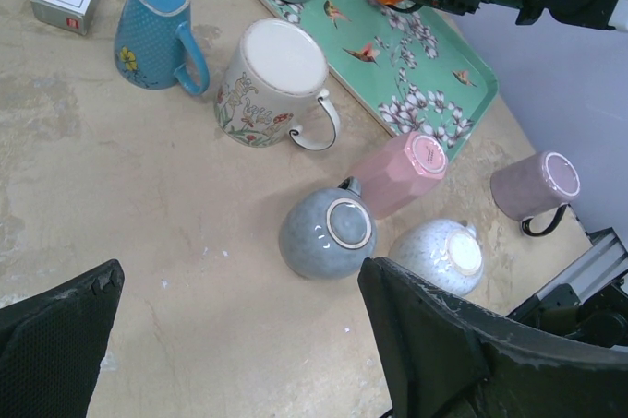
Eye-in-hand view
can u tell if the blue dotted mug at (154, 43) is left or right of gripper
The blue dotted mug at (154, 43)? left.

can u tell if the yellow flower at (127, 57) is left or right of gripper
The yellow flower at (127, 57)? left.

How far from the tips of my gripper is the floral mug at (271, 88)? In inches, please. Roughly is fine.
Approximately 11 in.

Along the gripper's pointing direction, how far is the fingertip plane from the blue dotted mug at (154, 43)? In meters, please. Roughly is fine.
0.31 m in the pointing direction.

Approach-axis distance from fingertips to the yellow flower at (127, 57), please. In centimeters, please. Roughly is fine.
I'd say 32 cm.

